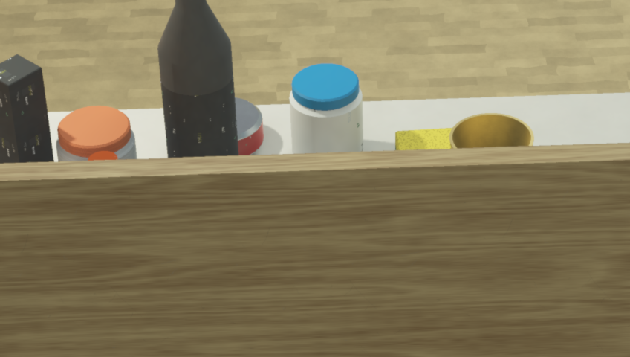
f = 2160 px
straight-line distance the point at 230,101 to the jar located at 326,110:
0.1 m
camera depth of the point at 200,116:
2.2 m
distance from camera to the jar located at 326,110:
2.3 m
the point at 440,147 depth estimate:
2.3 m
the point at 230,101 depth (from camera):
2.3 m
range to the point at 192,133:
2.3 m
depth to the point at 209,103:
2.2 m
